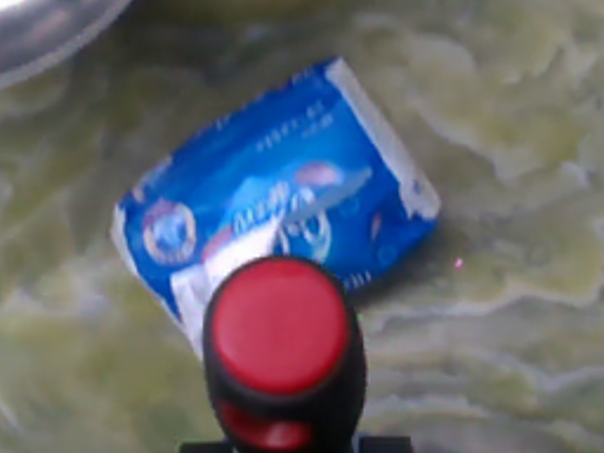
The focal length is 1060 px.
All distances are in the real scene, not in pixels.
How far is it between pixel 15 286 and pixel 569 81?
0.320 metres

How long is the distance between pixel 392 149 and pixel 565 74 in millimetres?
92

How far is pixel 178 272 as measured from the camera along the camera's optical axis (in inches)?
21.06

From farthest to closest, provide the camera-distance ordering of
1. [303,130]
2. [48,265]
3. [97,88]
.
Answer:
[48,265]
[97,88]
[303,130]

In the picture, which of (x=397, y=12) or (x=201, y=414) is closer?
(x=397, y=12)

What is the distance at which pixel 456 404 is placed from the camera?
1.915ft

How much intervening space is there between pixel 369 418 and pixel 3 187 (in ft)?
0.774

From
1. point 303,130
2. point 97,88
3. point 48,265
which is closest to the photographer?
point 303,130

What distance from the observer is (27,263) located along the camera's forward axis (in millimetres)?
594

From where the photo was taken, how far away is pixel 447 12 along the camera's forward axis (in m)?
0.512

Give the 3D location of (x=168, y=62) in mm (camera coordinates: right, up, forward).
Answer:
(-68, 84, 542)

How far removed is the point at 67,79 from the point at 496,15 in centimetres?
22.3

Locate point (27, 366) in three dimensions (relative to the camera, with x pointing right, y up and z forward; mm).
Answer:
(-157, -80, 616)

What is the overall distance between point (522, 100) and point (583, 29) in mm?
45

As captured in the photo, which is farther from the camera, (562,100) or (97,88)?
(97,88)

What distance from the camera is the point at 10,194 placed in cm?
58.1

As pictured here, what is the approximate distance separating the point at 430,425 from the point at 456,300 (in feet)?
0.219

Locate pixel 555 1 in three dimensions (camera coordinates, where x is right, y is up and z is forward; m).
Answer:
(0.121, 0.108, 0.503)

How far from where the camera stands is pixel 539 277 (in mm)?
551

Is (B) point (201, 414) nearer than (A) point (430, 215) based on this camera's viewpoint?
No

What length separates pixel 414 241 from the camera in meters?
0.525

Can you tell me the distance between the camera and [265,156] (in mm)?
513

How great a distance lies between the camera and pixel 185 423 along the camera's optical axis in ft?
2.011
